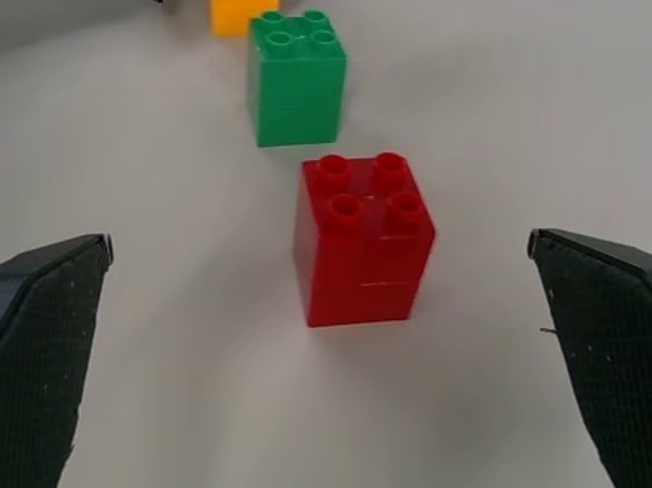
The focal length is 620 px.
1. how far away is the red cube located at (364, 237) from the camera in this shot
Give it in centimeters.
roughly 15.4 cm
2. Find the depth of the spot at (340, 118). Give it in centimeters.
roughly 24.9 cm
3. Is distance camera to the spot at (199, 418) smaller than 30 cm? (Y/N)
Y
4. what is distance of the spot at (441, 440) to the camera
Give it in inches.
roughly 6.2 in
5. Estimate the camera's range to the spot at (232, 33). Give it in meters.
roughly 0.277 m
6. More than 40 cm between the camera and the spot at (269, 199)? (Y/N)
N
